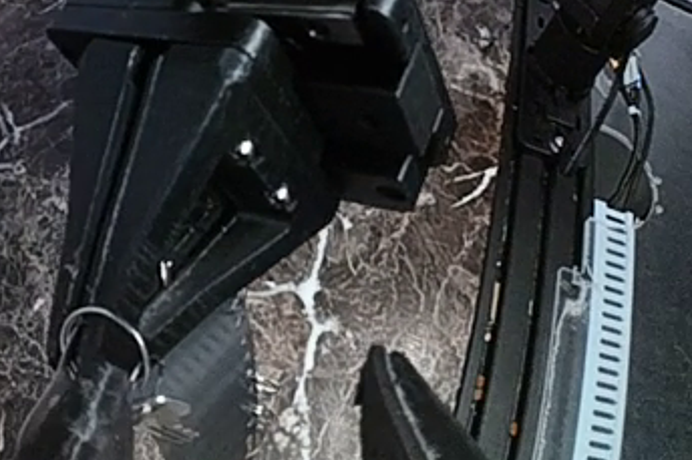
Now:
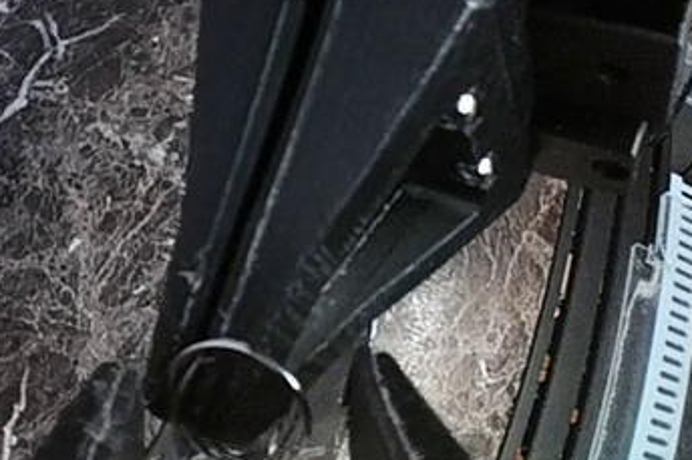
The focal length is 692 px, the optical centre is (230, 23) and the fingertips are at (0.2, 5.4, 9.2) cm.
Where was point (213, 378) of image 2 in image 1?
[87, 336]
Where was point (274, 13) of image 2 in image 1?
[117, 94]
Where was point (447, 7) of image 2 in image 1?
[213, 83]
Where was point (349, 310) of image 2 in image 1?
[189, 297]
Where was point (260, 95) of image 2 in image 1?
[109, 148]
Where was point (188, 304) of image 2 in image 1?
[70, 287]
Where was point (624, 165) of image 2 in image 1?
[397, 188]
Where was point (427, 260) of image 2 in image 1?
[249, 262]
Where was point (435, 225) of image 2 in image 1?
[258, 239]
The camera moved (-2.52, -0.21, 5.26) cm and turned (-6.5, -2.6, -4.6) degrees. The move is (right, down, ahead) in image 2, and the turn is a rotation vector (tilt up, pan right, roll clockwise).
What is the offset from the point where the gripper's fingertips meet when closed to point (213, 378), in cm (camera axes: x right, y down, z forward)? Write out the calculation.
Match in image 1: (87, 336)
Lens distortion: significant, but it mostly cancels in the depth
With the camera's turn undone = (87, 336) rotated by (6.5, 2.6, 4.6) degrees = (104, 233)
Parallax in y = 233 - 378 = -145 px
Pixels from centre = 233 - 23 = 210 px
Depth = (focal length * move down - pixels from centre * move ahead) / parallax = (692 * (-0.21) - 210 * 5.26) / (-145) = (-145.32 - 1104.6) / (-145) = -1249.92 / (-145) = 8.6 cm
Right of the camera ~ -0.2 cm
Down from the camera ~ 4.8 cm
From the fingertips = (right, down, depth) - fingertips = (-0.2, 4.8, 8.6) - (0.2, 5.4, 9.2) = (-0.4, -0.6, -0.6) cm
Between the fingers? yes
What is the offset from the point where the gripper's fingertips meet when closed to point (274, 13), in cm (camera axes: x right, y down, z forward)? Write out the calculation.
Match in image 1: (117, 94)
Lens distortion: small
With the camera's turn undone = (117, 94) rotated by (6.5, 2.6, 4.6) degrees = (147, 7)
Parallax in x = 147 - 274 = -127 px
Pixels from centre = 147 - 230 = -83 px
Depth = (focal length * move right - pixels from centre * move ahead) / parallax = (692 * (-2.52) - (-83) * 5.26) / (-127) = (-1743.84 - (-436.58)) / (-127) = -1307.26 / (-127) = 10.3 cm
Right of the camera = (x - centre x) * depth / focal length = (274 - 230) * 10.3 / 692 = 0.7 cm
Down from the camera = (y - centre y) * depth / focal length = (13 - 23) * 10.3 / 692 = -0.1 cm
From the fingertips = (right, down, depth) - fingertips = (0.7, -0.1, 10.3) - (0.2, 5.4, 9.2) = (0.5, -5.5, 1.1) cm
Between the fingers? no
